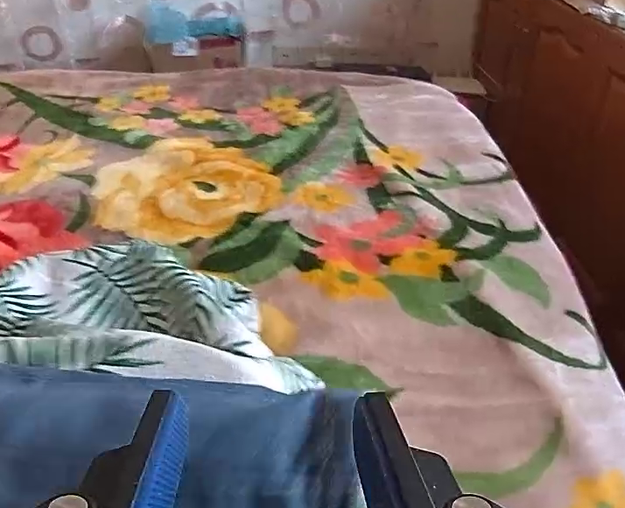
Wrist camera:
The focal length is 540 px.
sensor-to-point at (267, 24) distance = 1690 mm.
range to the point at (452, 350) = 599 mm.
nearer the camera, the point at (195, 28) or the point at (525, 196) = The point at (525, 196).
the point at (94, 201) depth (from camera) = 784 mm.
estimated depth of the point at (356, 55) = 1743 mm.
